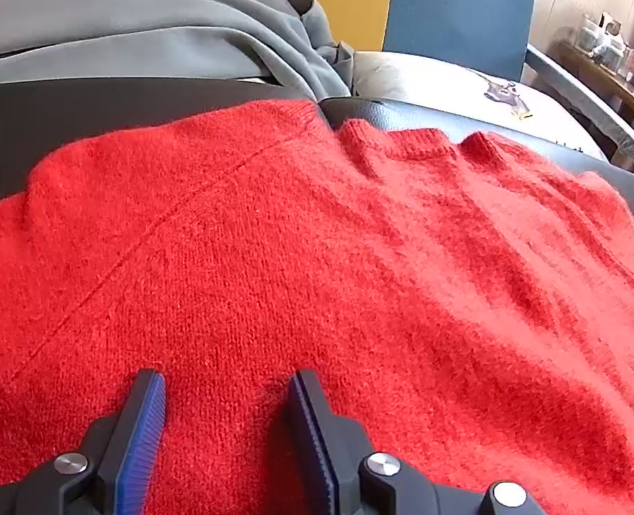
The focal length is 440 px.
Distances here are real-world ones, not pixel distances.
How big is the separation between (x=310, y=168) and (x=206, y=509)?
0.149 metres

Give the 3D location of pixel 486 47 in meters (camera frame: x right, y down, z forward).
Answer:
(0.385, -0.441, 0.811)

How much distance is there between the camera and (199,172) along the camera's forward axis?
0.179m

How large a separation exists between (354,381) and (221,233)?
2.86 inches

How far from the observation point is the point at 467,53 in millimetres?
809

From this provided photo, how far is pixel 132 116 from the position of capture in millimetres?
236

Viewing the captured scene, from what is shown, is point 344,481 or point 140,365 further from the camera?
point 140,365

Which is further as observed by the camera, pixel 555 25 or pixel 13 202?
pixel 555 25

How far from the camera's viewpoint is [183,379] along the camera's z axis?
11.4 cm

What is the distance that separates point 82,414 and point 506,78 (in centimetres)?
101.4

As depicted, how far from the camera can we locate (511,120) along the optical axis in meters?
0.617

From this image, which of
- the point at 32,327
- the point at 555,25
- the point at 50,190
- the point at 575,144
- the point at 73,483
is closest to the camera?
the point at 73,483

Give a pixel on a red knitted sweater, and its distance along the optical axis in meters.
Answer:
[306,268], 0.150 meters

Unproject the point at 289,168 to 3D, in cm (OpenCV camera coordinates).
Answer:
(-1.2, -4.0, 19.3)

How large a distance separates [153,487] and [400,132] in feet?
0.731

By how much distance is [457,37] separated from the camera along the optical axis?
30.89 inches

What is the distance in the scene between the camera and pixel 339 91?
0.619 m

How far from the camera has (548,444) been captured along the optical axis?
0.117 metres
